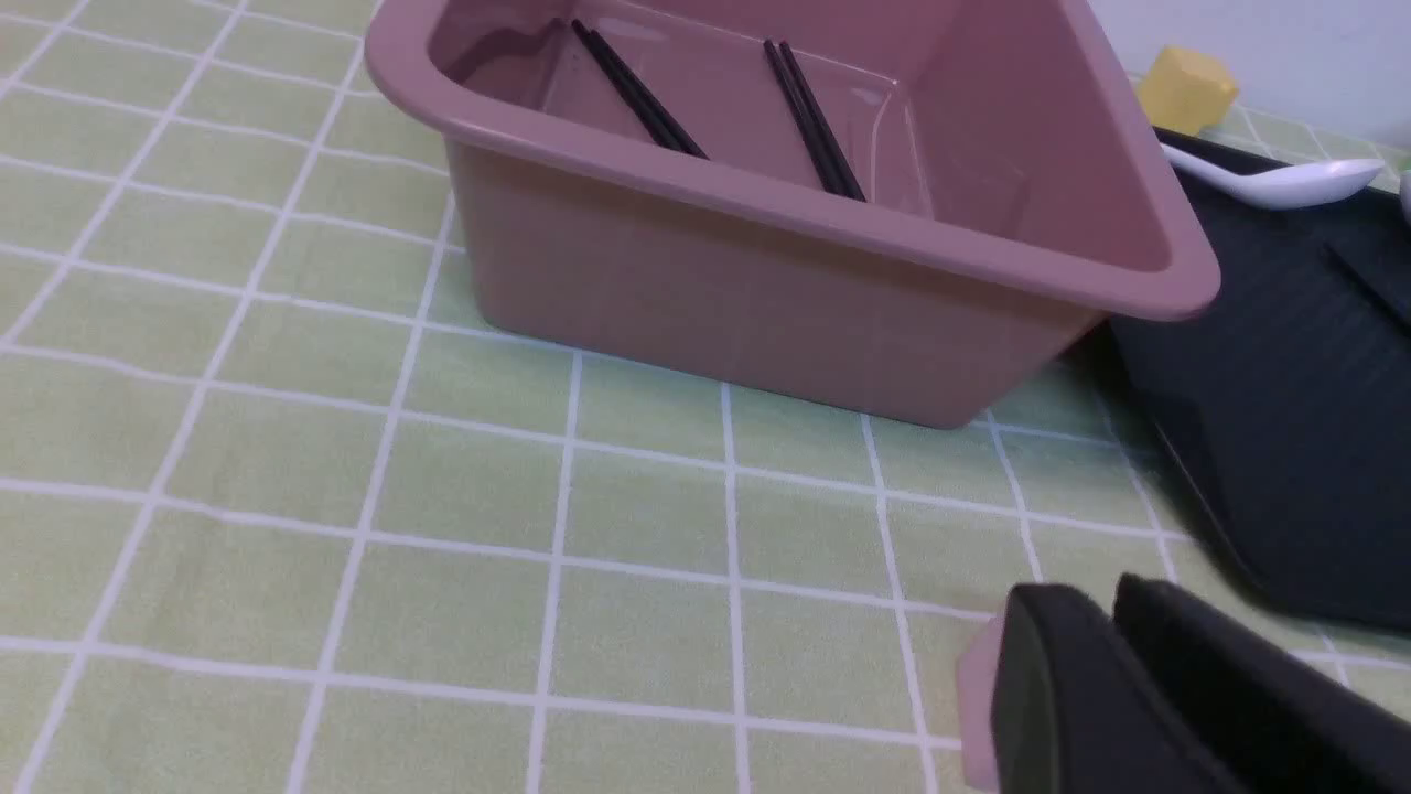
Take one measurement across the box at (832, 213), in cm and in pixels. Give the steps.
Actual span ≈ 21.2 cm
Endpoints: (460, 213), (1194, 213)
Span in pixels = 1194 - 460 = 734 px
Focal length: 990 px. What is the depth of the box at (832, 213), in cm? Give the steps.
Depth = focal length * actual span / span in pixels = 990 * 21.2 / 734 = 28.6 cm
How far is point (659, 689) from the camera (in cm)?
24.2
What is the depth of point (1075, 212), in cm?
33.4
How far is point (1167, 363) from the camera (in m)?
0.387
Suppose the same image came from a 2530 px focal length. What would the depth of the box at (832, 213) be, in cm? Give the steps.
Depth = focal length * actual span / span in pixels = 2530 * 21.2 / 734 = 73.1 cm
